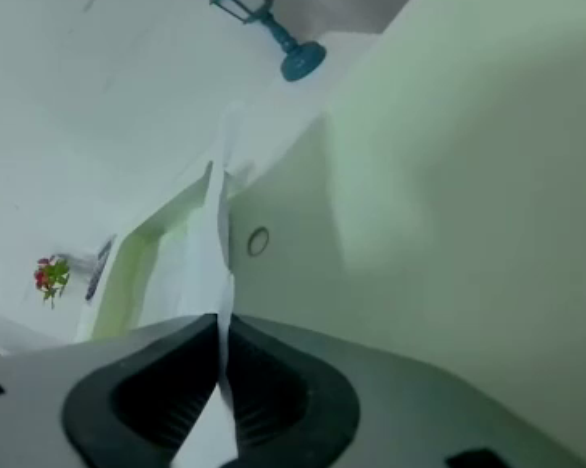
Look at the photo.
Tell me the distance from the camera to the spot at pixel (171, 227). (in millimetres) 305 mm, roughly.
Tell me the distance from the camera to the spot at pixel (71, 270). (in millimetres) 476 mm, roughly.
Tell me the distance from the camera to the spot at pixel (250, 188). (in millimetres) 267 mm, roughly.
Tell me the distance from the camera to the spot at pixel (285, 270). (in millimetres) 192 mm, roughly.
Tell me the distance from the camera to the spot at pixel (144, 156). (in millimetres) 367 mm, roughly.
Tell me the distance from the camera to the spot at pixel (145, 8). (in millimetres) 215 mm, roughly.
